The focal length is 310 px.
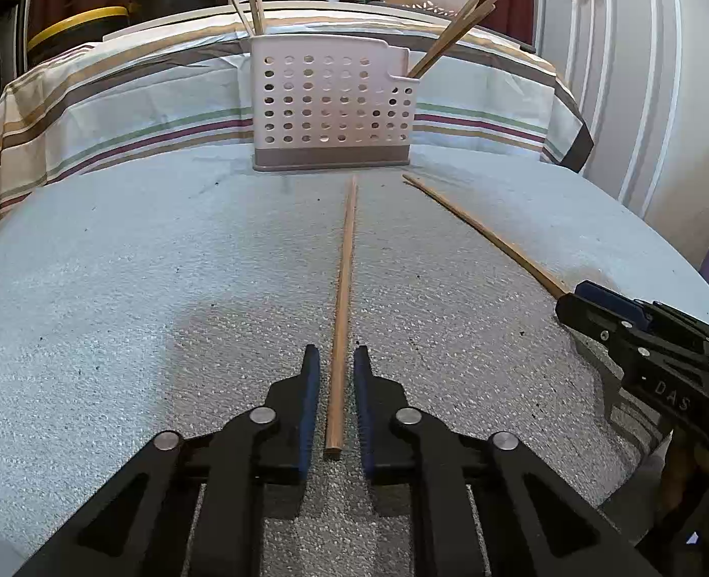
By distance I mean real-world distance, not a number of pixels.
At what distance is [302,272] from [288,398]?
0.102 meters

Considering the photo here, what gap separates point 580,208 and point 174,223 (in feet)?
1.499

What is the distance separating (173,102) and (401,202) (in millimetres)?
429

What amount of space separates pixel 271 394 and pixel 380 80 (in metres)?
0.315

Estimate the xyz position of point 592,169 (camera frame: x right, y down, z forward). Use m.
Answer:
(0.757, -0.363, 0.718)

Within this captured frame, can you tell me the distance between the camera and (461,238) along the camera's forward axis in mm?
225

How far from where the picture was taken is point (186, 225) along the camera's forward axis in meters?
0.211

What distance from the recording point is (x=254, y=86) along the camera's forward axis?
25.2 cm

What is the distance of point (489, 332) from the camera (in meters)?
0.155

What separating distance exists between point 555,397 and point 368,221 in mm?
173

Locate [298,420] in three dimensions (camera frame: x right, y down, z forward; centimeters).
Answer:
(-1.4, 3.5, 7.7)

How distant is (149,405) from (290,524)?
0.245ft

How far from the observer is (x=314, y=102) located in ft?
0.898

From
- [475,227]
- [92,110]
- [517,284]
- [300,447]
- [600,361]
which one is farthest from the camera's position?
[92,110]

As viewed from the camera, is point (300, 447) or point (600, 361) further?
point (600, 361)

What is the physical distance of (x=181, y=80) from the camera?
0.367 meters

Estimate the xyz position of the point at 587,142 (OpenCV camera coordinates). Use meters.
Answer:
(0.537, -0.323, 0.507)

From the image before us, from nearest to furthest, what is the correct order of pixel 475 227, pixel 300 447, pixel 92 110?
pixel 300 447
pixel 475 227
pixel 92 110

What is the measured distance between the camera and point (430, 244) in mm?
213

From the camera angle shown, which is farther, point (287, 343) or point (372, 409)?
point (287, 343)

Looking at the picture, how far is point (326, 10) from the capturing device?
40.0cm

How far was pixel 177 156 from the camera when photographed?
34.1cm

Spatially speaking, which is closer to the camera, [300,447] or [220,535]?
[220,535]
